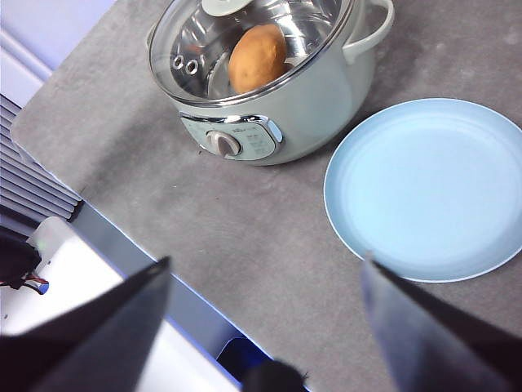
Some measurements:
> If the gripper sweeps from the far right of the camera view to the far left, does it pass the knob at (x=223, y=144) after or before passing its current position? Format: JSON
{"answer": "after"}
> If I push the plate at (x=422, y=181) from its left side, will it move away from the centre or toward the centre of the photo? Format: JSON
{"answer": "away from the centre"}
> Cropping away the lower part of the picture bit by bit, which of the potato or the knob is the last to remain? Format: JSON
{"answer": "the potato"}
